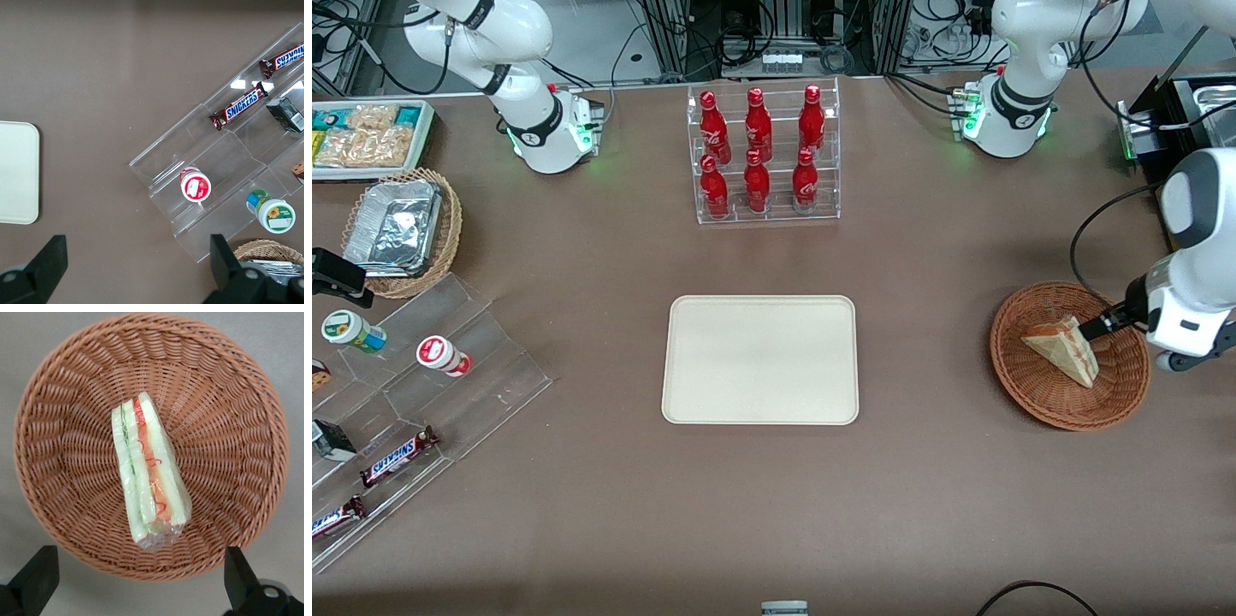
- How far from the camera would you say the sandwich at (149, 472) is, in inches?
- 10.2 in
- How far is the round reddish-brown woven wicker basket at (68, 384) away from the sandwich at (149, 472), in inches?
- 5.6 in
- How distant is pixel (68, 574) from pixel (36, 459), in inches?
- 7.4 in
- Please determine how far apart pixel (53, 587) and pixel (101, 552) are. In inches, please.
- 8.4 in
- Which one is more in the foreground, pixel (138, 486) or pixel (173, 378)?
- pixel (138, 486)
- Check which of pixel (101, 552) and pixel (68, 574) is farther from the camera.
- pixel (68, 574)
